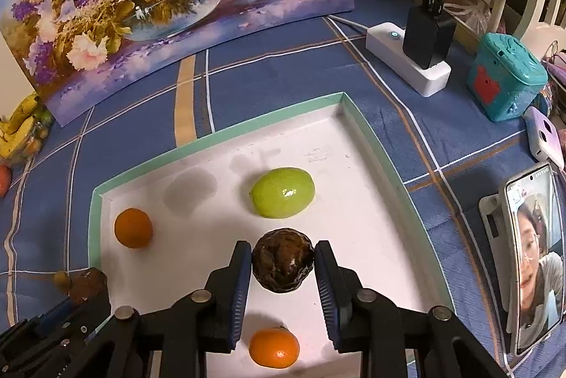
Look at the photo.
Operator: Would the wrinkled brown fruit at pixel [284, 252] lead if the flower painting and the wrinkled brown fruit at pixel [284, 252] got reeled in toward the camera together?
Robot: Yes.
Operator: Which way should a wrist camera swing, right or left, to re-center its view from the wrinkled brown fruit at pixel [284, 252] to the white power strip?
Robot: Right.
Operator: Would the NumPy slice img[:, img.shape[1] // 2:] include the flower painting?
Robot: No.
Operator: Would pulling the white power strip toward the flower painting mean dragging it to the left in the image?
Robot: Yes.
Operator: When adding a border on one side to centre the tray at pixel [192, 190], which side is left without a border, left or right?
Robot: Right.
